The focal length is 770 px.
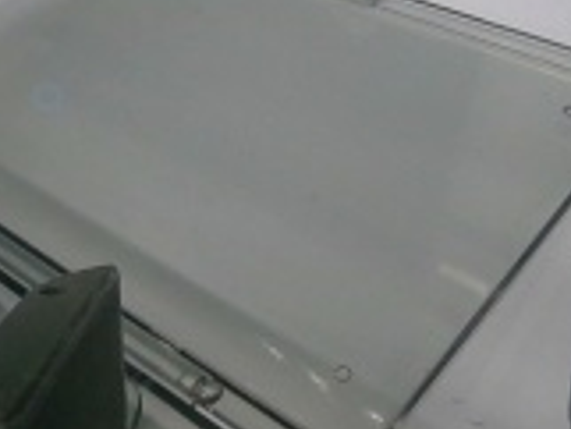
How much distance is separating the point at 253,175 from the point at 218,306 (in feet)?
0.126

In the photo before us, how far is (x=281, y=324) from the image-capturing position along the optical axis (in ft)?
0.592

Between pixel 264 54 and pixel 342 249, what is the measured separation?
7.1 cm

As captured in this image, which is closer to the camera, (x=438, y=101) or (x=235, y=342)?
(x=235, y=342)

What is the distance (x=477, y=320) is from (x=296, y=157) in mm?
66

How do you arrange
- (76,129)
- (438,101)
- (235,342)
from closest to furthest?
(235,342), (438,101), (76,129)

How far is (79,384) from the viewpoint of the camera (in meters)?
0.079

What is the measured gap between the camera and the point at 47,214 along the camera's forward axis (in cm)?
21.7

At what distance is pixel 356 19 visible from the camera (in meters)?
0.225

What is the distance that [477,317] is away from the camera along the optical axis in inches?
6.63

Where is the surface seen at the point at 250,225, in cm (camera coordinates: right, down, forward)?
(-0.9, 0.3, 19.7)

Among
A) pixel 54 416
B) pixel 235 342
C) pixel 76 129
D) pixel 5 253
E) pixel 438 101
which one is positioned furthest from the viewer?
pixel 76 129

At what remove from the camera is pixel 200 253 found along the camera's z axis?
197 mm

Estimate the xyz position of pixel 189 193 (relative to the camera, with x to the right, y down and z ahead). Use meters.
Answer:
(-0.026, -0.005, 0.208)

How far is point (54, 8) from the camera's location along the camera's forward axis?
264 mm

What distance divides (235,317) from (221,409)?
0.060 metres

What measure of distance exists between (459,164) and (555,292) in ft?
0.132

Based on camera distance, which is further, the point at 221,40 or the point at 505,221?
the point at 221,40

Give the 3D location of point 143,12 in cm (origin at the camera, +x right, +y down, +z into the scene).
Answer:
(-4.6, -6.4, 25.1)

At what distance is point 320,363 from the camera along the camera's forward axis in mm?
173

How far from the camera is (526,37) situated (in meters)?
0.206

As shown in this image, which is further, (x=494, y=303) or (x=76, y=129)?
(x=76, y=129)

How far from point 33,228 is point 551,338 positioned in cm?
14.0
